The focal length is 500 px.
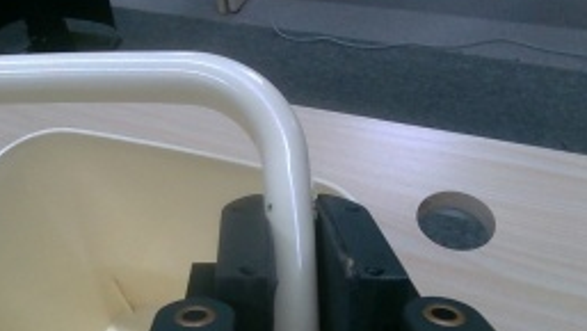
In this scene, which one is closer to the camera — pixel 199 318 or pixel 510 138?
pixel 199 318

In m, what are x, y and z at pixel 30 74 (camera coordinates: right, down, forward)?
(-0.062, -0.022, 0.114)

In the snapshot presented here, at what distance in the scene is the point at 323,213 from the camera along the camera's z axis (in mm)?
97

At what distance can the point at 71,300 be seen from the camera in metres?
0.248

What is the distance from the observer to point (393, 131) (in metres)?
0.402

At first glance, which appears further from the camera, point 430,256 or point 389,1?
point 389,1

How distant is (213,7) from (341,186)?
1.554 meters

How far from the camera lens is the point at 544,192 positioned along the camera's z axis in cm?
35.4

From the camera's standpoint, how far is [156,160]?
0.197 meters

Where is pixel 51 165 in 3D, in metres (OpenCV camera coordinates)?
(-0.106, 0.000, 0.209)

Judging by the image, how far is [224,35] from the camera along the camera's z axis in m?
1.649

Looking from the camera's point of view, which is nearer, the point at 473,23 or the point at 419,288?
the point at 419,288

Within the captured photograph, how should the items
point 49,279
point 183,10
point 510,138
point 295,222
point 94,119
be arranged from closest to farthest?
point 295,222, point 49,279, point 94,119, point 510,138, point 183,10

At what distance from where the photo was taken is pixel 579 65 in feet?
4.877

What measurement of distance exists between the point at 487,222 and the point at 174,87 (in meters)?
0.286

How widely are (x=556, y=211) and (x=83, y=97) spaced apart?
32.1 centimetres

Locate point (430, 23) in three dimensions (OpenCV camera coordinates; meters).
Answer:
(0.426, -0.444, 1.654)

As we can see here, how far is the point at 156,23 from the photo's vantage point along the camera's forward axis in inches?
67.88

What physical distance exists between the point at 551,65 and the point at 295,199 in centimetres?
159.6

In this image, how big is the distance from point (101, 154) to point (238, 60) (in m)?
1.387

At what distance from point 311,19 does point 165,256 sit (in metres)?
1.554

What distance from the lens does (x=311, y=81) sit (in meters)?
1.471

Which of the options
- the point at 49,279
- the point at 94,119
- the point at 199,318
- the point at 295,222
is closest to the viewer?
the point at 199,318
